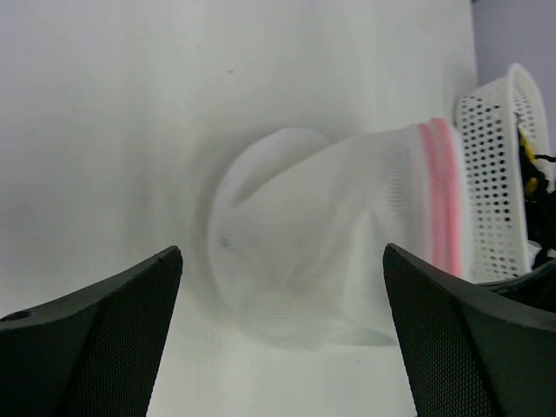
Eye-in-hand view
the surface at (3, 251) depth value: 16.0 cm.
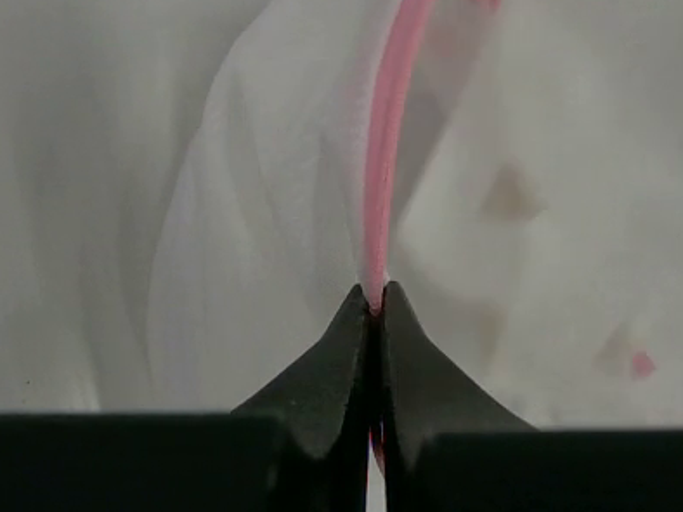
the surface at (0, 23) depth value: 18.5 cm.
